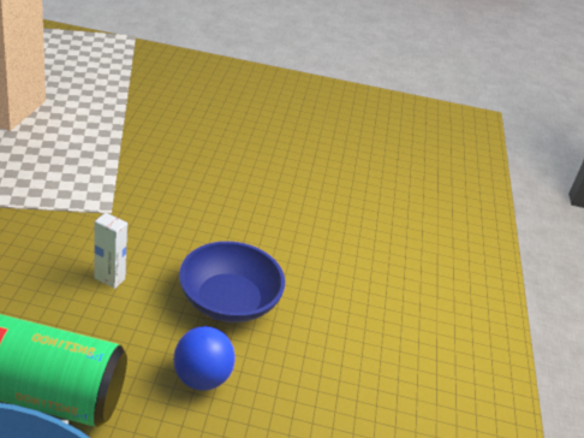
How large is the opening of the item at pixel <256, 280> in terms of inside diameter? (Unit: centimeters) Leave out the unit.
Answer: 8
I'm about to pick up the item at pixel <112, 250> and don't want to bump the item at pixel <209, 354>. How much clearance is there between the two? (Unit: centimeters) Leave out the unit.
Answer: 9
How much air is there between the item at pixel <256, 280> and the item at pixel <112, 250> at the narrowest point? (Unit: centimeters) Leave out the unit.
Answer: 4
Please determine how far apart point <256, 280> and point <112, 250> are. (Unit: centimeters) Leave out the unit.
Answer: 12
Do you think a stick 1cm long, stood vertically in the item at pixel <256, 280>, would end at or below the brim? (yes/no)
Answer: yes
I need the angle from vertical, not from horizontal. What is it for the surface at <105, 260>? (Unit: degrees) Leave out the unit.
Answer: 0
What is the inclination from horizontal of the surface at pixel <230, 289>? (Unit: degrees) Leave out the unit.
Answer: 0
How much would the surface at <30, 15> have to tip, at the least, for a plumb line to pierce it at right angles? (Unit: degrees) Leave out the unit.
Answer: 90
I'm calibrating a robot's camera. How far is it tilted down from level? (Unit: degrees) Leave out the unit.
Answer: 38
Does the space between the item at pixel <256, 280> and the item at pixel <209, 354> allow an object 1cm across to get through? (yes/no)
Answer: yes
